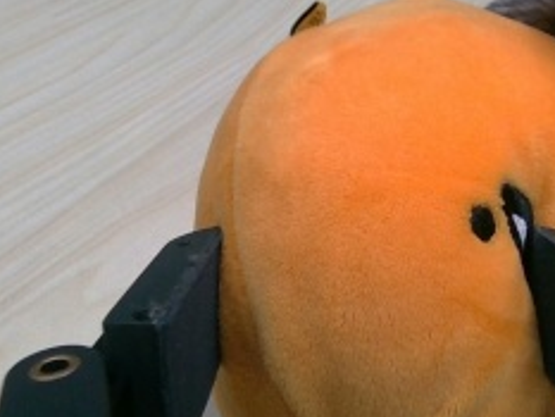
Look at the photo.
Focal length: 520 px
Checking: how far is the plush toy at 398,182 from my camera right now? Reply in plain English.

I'd estimate 82 mm.

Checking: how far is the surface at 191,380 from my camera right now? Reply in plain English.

I'd estimate 74 mm.

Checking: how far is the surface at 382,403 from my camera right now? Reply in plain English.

I'd estimate 73 mm.

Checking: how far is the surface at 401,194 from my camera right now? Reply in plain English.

I'd estimate 81 mm.

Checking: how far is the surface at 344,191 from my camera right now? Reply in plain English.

I'd estimate 81 mm.

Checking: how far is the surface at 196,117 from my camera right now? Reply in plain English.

I'd estimate 255 mm.

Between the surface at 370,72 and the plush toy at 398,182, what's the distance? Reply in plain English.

It comes to 22 mm.

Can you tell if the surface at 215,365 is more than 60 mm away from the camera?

yes

